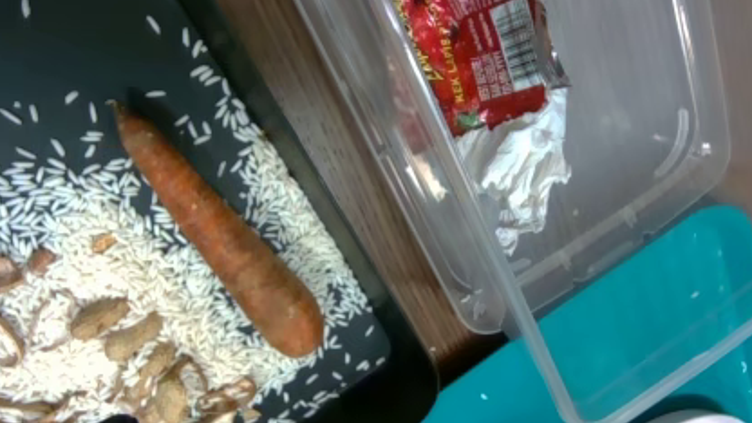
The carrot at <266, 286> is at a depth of 244 millimeters.
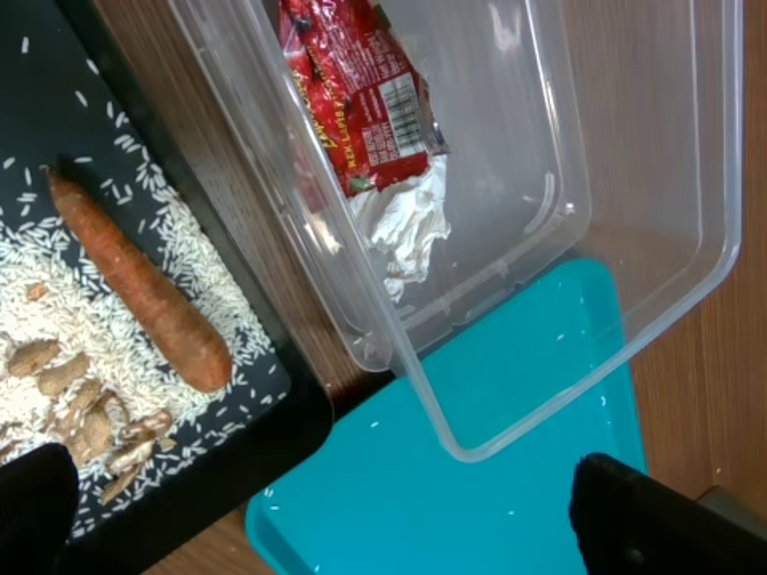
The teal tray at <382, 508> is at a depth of 375 millimeters.
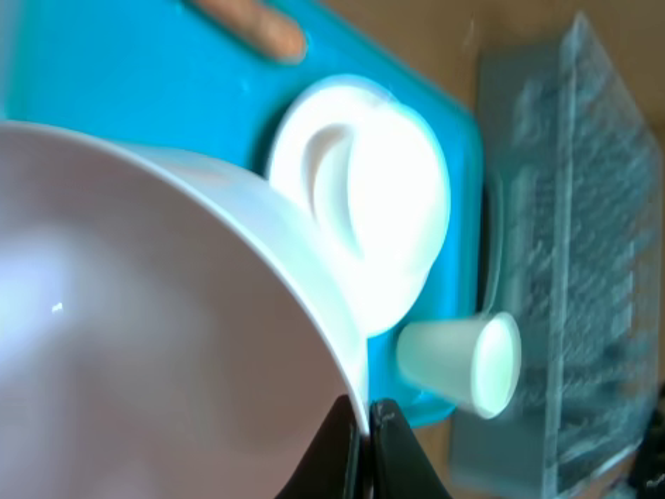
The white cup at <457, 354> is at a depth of 351 millimeters.
